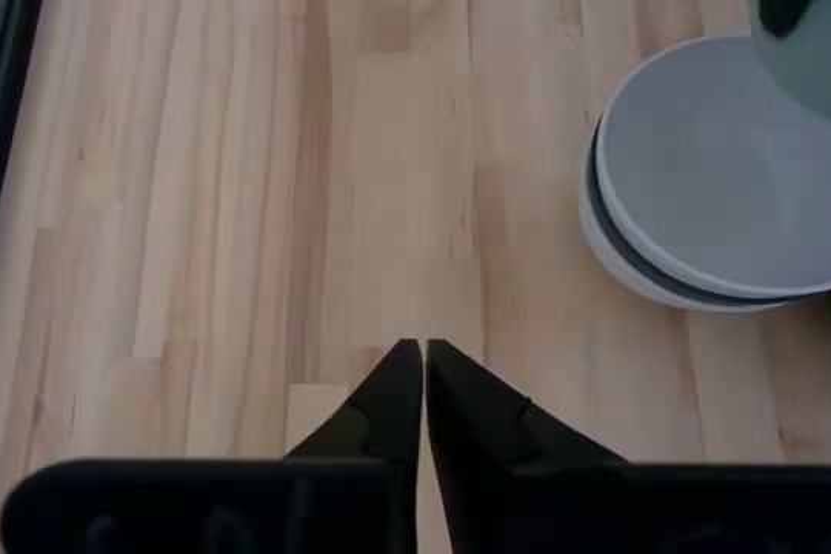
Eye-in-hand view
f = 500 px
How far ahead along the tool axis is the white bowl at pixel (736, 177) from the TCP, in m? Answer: Around 0.196 m
